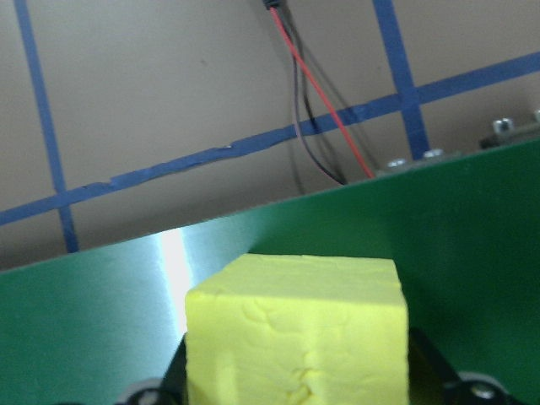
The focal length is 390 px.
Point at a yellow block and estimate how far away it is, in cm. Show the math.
Pixel: (288, 329)
Edges: (188, 329), (407, 329)
Apparent size = 407 - 188 = 219 px
Actual size ~ 7.0 cm
Depth = focal length * actual size / apparent size = 390 * 7.0 / 219 = 12.5 cm
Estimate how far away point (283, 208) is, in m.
0.163
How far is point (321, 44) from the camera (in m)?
0.232
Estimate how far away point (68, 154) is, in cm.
27.9
